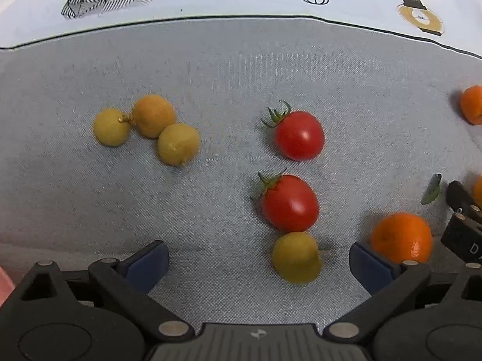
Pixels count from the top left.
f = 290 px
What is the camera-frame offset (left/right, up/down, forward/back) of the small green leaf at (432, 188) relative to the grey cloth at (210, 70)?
right: 169 mm, down: 91 mm, back: 19 mm
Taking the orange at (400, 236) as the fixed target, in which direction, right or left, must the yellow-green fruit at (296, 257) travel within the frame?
right
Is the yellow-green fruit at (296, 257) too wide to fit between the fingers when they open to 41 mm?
no
